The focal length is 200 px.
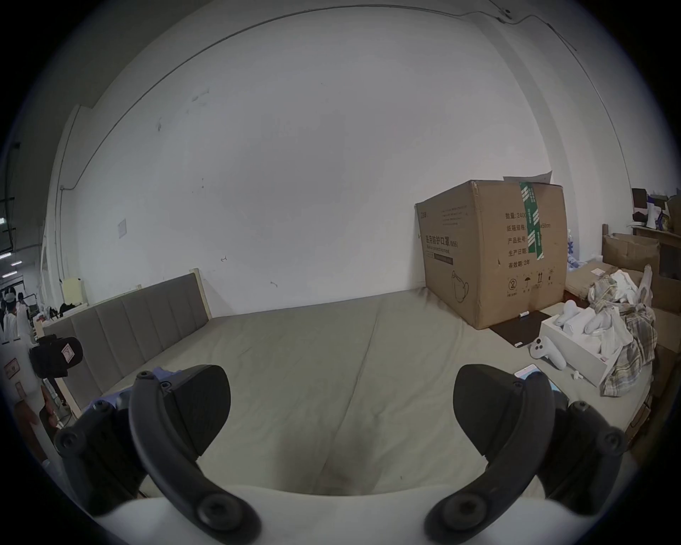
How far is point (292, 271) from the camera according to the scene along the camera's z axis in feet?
3.968

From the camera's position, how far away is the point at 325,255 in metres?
1.181

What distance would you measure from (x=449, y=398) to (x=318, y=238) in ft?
3.346

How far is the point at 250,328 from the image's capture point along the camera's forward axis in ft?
3.221

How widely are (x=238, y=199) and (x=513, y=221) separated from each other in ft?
4.686

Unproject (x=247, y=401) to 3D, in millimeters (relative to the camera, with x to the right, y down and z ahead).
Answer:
(-252, 348, 435)

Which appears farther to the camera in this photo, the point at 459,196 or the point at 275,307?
the point at 275,307

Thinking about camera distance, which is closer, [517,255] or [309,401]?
[309,401]

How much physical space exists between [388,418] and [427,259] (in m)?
0.916

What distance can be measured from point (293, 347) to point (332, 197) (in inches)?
32.77

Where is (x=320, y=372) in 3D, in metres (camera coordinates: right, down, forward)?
(-0.059, 0.292, 0.545)

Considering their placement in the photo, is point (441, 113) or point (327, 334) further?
point (441, 113)

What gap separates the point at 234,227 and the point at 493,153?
1839mm

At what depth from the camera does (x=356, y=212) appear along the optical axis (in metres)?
1.124

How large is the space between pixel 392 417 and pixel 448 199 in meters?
0.737

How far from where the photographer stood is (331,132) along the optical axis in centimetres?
103.2

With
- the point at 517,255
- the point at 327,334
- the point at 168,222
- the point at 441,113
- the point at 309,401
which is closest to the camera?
the point at 309,401

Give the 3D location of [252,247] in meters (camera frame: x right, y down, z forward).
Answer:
(-0.556, -0.161, 1.196)

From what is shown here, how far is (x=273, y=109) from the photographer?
1012 millimetres

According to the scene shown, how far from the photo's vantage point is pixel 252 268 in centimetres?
122.1

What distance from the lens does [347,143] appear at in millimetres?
1044

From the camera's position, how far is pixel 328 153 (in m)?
1.063

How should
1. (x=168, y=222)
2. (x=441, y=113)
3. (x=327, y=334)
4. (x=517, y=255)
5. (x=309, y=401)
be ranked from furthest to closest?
(x=168, y=222), (x=441, y=113), (x=327, y=334), (x=517, y=255), (x=309, y=401)
